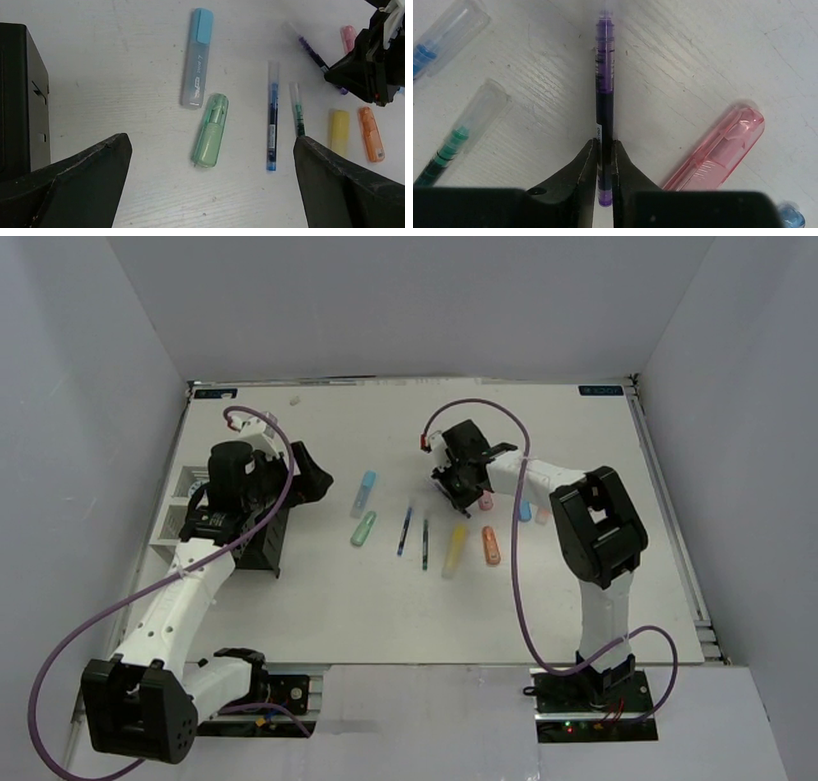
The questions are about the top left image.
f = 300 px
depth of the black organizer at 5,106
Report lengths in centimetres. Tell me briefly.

16.0 centimetres.

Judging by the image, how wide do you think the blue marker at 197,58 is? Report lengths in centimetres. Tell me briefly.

Close to 2.5 centimetres.

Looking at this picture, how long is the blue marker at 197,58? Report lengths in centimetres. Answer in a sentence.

It's about 11.6 centimetres long.

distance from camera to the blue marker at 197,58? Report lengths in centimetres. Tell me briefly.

34.1 centimetres or so.

